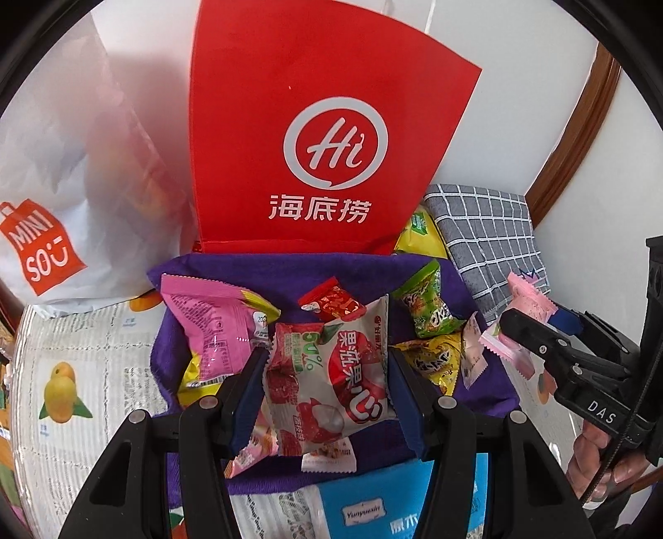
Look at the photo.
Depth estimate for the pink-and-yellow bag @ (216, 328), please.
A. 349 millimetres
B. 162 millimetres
B
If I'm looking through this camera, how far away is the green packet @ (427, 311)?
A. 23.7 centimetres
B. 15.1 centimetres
A
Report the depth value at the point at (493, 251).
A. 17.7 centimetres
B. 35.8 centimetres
B
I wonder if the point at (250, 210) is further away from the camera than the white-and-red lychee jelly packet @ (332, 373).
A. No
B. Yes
B
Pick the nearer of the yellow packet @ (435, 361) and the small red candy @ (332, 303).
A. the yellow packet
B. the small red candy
A
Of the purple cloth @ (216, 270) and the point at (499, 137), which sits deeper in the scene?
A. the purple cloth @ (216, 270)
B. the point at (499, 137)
B
